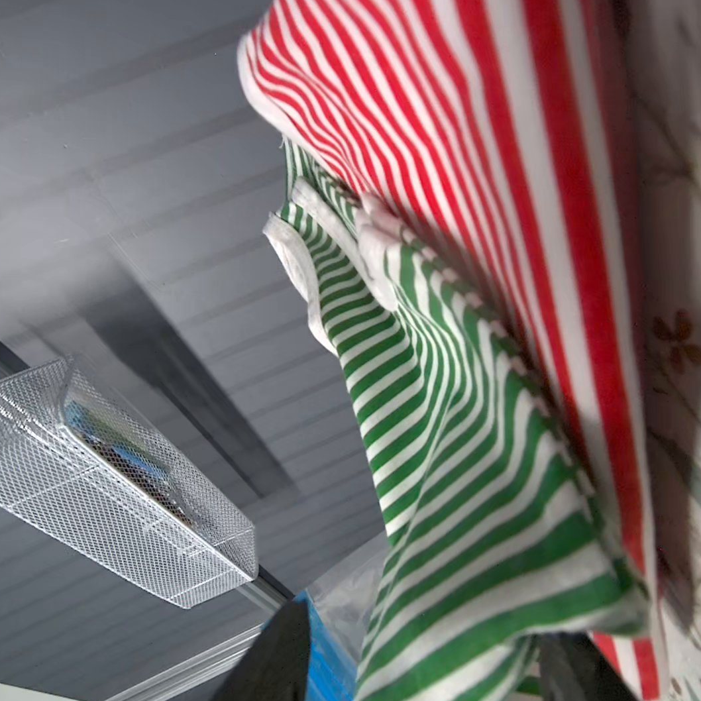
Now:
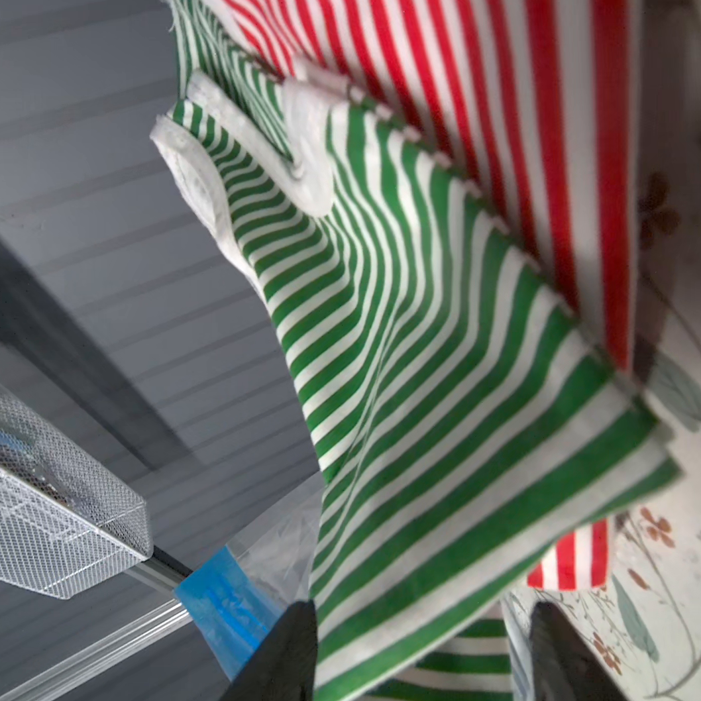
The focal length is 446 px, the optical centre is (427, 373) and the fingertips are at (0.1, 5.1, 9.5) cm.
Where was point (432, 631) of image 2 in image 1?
out of view
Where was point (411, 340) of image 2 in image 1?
[457, 432]
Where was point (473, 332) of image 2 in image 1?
[499, 445]
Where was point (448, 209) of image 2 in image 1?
[479, 340]
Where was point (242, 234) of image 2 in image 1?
[328, 319]
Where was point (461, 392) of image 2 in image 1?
[481, 498]
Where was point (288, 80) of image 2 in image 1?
[361, 209]
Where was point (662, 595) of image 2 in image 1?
out of view
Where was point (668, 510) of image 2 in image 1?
out of view
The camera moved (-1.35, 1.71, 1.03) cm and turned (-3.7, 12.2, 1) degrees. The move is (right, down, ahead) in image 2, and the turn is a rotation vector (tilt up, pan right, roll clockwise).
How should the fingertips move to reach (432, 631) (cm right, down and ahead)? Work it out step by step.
Same point in image 1: out of view, so can't triangulate
Depth ≈ 8.4 cm
Right of the camera ≈ 0.1 cm
Down from the camera ≈ 4.5 cm
From the fingertips = (right, down, depth) - fingertips = (0.1, 4.5, 8.4) - (0.1, 5.1, 9.5) = (0.0, -0.6, -1.1) cm
Between the fingers? yes
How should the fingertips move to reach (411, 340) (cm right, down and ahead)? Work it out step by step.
Same point in image 1: (457, 432)
Lens distortion: small, but non-square pixels can throw off triangulation
Depth ≈ 11.5 cm
Right of the camera = (x - centre x) * depth / focal length = (411 - 427) * 11.5 / 446 = -0.4 cm
Down from the camera = (y - centre y) * depth / focal length = (340 - 373) * 11.5 / 446 = -0.9 cm
From the fingertips = (right, down, depth) - fingertips = (-0.4, -0.9, 11.5) - (0.1, 5.1, 9.5) = (-0.5, -6.0, 2.0) cm
Between the fingers? no
